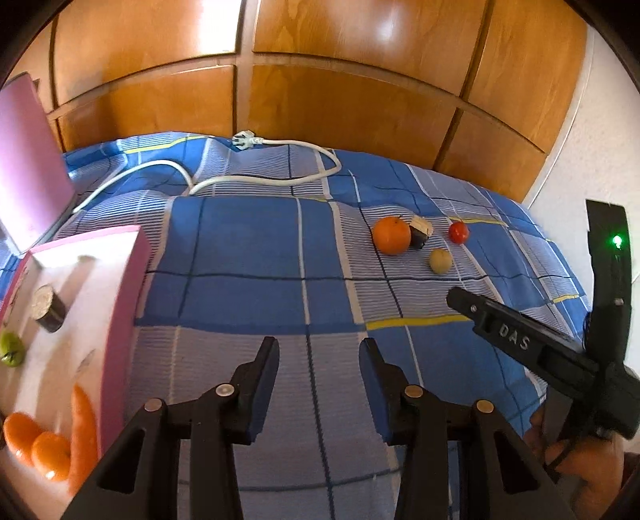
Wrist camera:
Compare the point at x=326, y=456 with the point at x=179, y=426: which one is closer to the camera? point at x=179, y=426
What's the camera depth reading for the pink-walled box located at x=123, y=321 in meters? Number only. 0.12
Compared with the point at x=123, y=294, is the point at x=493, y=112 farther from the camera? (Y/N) Y.
